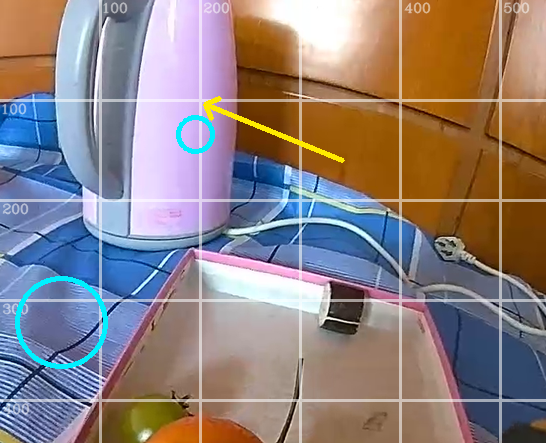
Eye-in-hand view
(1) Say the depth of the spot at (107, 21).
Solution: 0.325 m
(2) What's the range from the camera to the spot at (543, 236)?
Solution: 0.530 m
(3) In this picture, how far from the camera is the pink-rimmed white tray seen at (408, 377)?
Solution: 0.292 m
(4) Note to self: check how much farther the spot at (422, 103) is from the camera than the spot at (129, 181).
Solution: 0.160 m
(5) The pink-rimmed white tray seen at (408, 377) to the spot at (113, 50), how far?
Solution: 0.321 m
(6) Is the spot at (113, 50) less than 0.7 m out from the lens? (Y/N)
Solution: Y
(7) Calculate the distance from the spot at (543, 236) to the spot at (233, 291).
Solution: 0.429 m
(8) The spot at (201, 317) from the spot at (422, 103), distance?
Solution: 0.380 m
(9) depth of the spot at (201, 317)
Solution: 0.305 m
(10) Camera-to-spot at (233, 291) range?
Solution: 0.340 m
